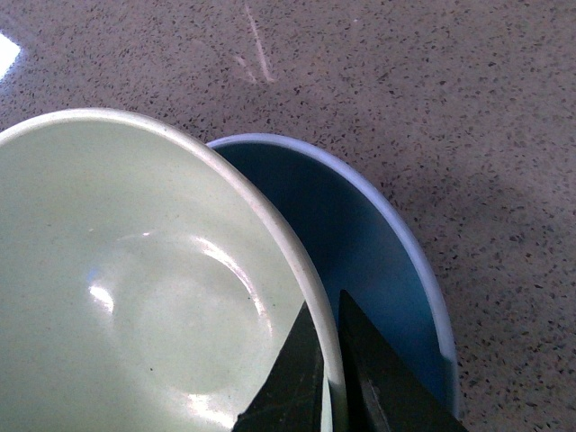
Check: the point at 48,323 nearer than 0.06 m to camera? Answer: No
Check: the point at 130,47 nearer than 0.4 m to camera? Answer: Yes
Check: the point at 495,68 nearer than 0.1 m to camera? Answer: No
Check: the point at 403,183 nearer than 0.3 m to camera? Answer: Yes
Check: the point at 240,343 nearer than 0.3 m to camera? Answer: Yes
Check: the point at 86,93 nearer than 0.5 m to camera? Answer: Yes
What's the camera depth reading for the point at 43,355 (metres)? Answer: 0.139 m
Checking: how far is the point at 240,343 from the point at 403,183 (metres)? Answer: 0.104 m
